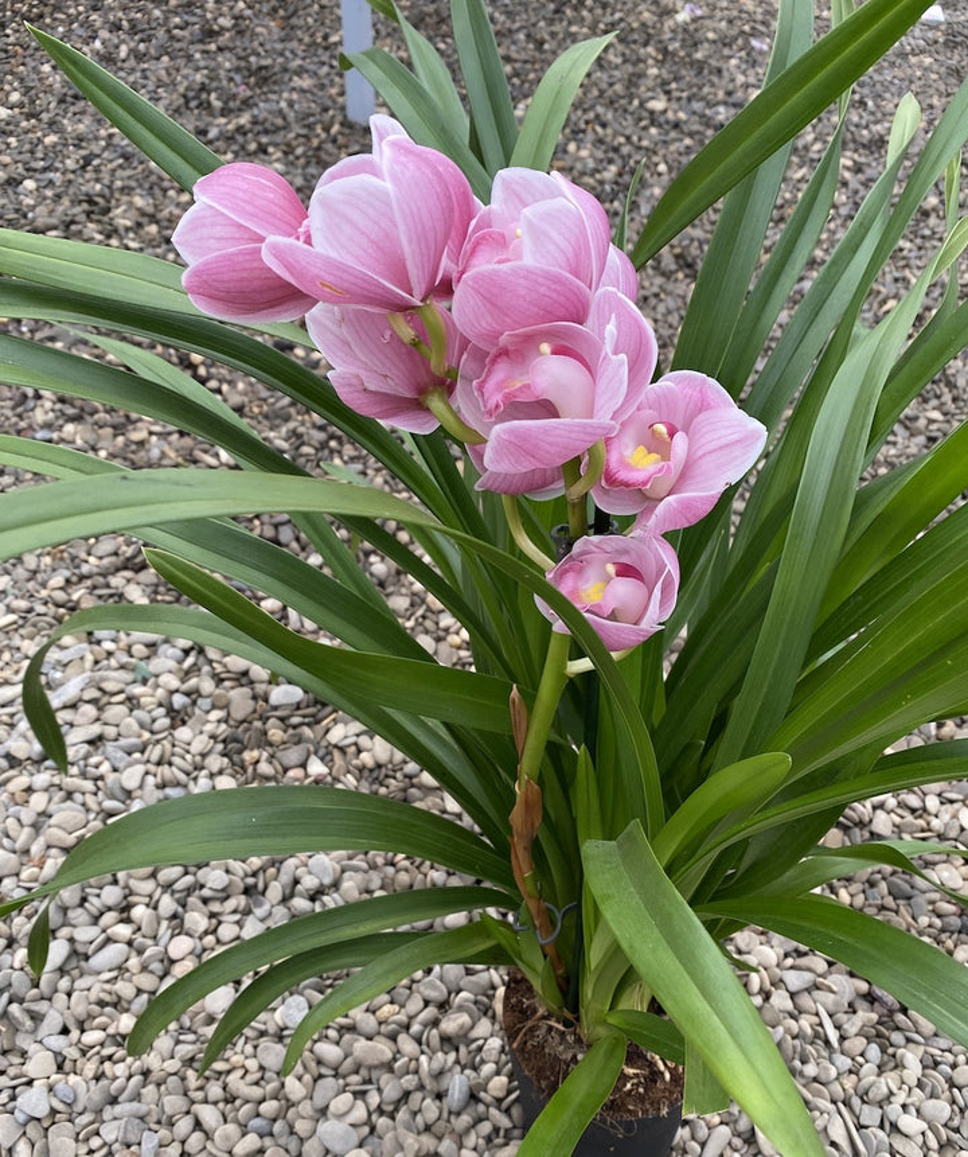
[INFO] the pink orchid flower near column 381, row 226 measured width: 7.8 centimeters.
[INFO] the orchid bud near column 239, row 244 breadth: 6.5 centimeters.
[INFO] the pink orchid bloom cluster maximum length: 24.2 centimeters.
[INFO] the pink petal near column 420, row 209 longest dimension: 6.2 centimeters.
